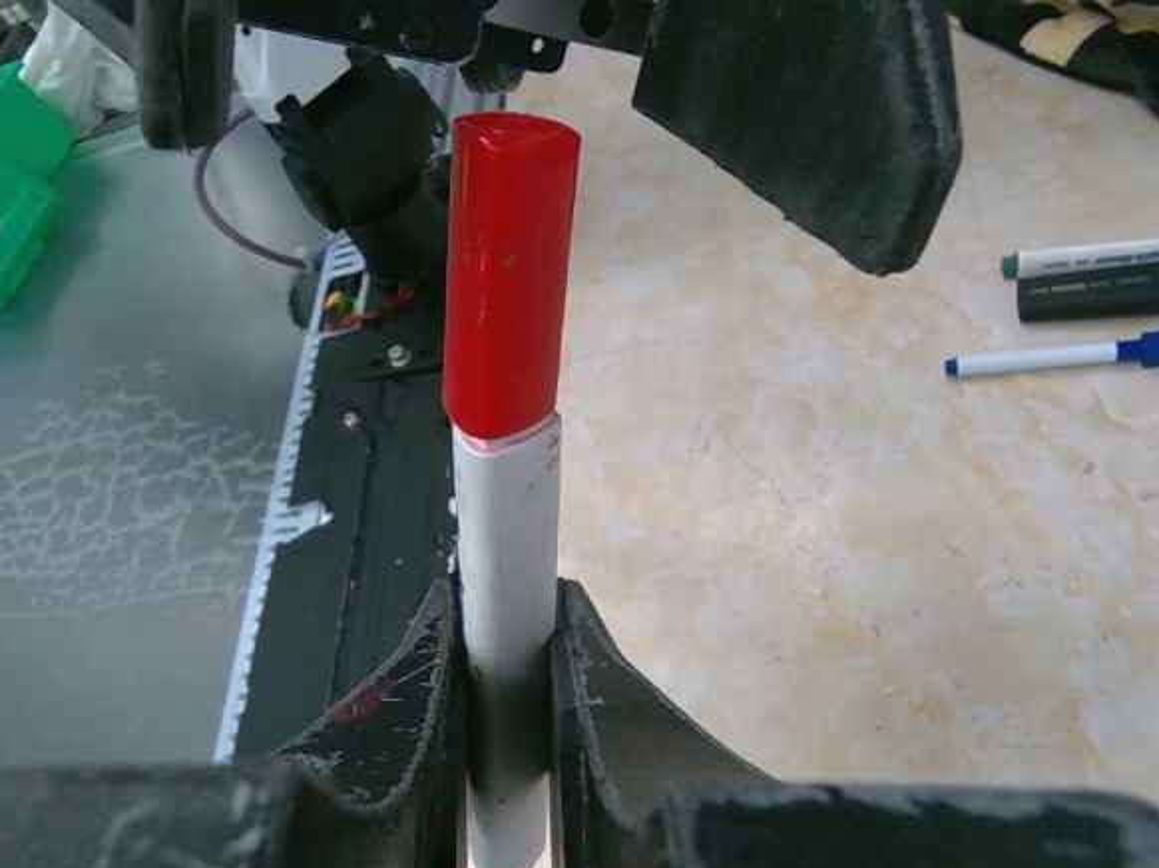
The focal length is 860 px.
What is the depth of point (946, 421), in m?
0.41
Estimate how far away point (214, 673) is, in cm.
47.0
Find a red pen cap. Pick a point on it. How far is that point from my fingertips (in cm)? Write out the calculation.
Where the fingertips would meet: pixel (519, 603), depth ≈ 14.9 cm
Red pen cap: pixel (514, 150), depth ≈ 7.5 cm
Forward = object depth - fingertip depth = 7.5 - 14.9 = -7.4 cm
Right of the fingertips ≈ 0.2 cm
Down from the fingertips ≈ -5.0 cm
Total distance = √(forward² + right² + down²) = √((-7.4)² + 0.2² + (-5.0)²) = 8.9 cm
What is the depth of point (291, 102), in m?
0.44
